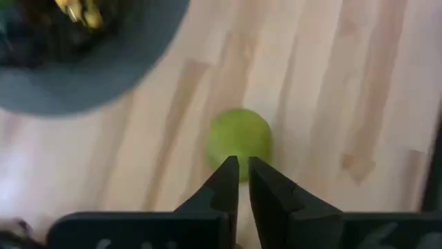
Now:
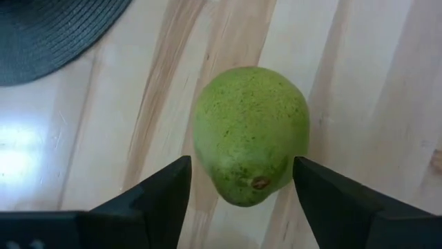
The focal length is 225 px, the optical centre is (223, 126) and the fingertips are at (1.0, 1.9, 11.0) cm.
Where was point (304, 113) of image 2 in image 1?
[268, 134]
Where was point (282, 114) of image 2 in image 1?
[257, 136]
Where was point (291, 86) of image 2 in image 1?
[262, 119]
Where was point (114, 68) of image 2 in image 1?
[143, 108]
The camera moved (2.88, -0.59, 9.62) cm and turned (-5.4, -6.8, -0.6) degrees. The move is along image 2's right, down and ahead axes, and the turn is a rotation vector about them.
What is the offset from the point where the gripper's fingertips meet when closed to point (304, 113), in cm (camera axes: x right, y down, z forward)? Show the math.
Match in image 1: (268, 134)
Lens distortion: small
Without the rotation = (268, 134) rotated by (5.4, 6.8, 0.6) degrees = (297, 113)
Shift in x = 297 - 304 = -7 px, too small to triangulate
Depth by eye ≈ 11.9 cm
Right of the camera = (x - centre x) × depth / focal length = (304 - 223) × 11.9 / 225 = 4.3 cm
Down from the camera = (y - centre y) × depth / focal length = (113 - 126) × 11.9 / 225 = -0.7 cm
Offset = (right, down, depth) - fingertips = (4.3, -0.7, 11.9) - (1.0, 1.9, 11.0) = (3.3, -2.6, 0.9) cm
Is that point where the fingertips would close? no
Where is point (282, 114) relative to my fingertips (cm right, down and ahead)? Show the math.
Match in image 1: (257, 136)
Lens distortion: small
Without the rotation = (257, 136) rotated by (5.4, 6.8, 0.6) degrees = (285, 115)
Shift in x = 285 - 282 = 3 px, too small to triangulate
Depth by eye ≈ 10.6 cm
Right of the camera = (x - centre x) × depth / focal length = (282 - 223) × 10.6 / 225 = 2.8 cm
Down from the camera = (y - centre y) × depth / focal length = (114 - 126) × 10.6 / 225 = -0.6 cm
Offset = (right, down, depth) - fingertips = (2.8, -0.6, 10.6) - (1.0, 1.9, 11.0) = (1.8, -2.5, -0.4) cm
Is that point where the fingertips would close? no
